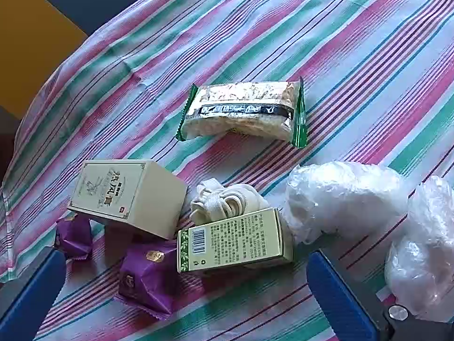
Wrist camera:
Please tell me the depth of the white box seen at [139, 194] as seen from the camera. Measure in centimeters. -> 20.8cm.
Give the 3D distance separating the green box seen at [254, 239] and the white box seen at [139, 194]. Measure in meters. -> 0.090m.
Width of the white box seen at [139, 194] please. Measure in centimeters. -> 5.1cm.
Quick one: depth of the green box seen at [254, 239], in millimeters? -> 160mm.
